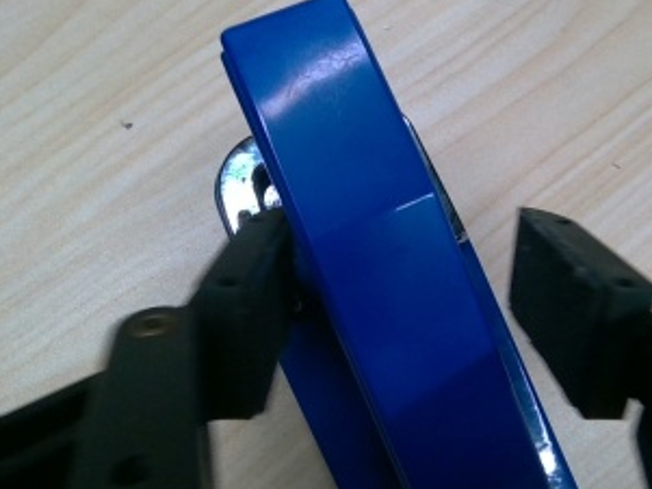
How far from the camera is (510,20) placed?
0.146 metres

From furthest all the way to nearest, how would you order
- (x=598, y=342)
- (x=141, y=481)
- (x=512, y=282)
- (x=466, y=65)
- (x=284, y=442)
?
(x=466, y=65) > (x=284, y=442) > (x=512, y=282) > (x=598, y=342) > (x=141, y=481)

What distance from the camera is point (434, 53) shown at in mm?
145

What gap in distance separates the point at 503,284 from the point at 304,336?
60mm

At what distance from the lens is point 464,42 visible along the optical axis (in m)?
0.145

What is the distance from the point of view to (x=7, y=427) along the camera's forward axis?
6.6cm

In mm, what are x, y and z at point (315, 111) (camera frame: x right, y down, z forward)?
(-2, -21, 75)

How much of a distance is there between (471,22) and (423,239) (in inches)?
4.20

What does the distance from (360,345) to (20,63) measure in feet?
0.481

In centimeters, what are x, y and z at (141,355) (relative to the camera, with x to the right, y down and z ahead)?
(-2.4, 1.5, 6.5)

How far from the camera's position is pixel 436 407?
74 mm

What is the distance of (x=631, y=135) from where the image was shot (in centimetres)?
13.3

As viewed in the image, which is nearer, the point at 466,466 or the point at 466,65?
the point at 466,466

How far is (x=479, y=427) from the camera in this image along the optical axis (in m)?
0.074

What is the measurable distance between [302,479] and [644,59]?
16.1 centimetres

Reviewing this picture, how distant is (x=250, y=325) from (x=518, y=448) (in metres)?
0.048

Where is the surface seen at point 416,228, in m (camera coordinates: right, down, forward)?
(0.015, -0.003, 0.074)

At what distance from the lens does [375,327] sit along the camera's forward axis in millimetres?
74

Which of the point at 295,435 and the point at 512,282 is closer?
the point at 512,282

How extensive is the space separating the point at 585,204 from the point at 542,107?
33 mm

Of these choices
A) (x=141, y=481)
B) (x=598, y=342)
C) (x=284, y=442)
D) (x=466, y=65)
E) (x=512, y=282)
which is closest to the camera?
(x=141, y=481)

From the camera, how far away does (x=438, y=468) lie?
75mm

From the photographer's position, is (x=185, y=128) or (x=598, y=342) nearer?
(x=598, y=342)
